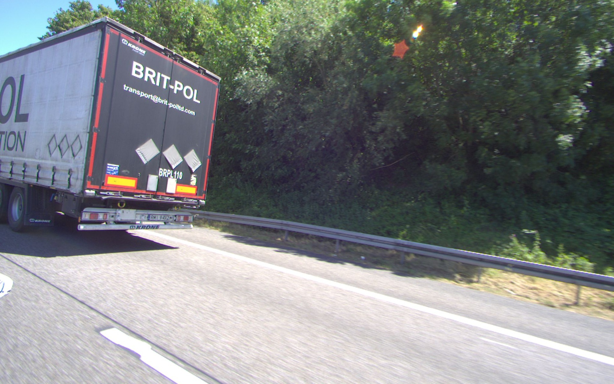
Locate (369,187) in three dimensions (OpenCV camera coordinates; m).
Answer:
(2.99, -0.63, 15.49)

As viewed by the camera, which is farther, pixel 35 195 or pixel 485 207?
pixel 485 207

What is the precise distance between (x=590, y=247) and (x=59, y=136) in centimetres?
1357

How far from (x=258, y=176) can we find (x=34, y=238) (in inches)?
399

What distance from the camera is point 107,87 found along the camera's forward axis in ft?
16.5

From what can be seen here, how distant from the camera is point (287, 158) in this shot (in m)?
16.0

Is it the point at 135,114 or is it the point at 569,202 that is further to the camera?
the point at 569,202

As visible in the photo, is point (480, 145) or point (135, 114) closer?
point (135, 114)

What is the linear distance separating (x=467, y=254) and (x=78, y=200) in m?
9.02

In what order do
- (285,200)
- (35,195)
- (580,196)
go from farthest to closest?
(285,200)
(580,196)
(35,195)

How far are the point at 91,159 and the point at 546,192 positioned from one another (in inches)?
562

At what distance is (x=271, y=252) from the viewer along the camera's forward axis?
873 centimetres

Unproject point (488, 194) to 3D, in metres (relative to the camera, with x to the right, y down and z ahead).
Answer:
(6.60, -0.23, 11.56)

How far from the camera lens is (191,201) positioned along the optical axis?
5.84m

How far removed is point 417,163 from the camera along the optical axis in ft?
51.3

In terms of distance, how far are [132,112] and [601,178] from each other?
15774mm

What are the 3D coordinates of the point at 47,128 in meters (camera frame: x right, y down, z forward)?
(-5.07, -1.34, 6.13)

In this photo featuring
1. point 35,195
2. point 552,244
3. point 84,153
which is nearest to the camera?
point 84,153

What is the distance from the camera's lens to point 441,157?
537 inches

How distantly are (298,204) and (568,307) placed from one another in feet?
33.9

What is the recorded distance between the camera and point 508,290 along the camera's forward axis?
7.61 meters

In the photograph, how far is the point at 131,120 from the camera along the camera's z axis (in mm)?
4709

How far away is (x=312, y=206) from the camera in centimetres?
1427
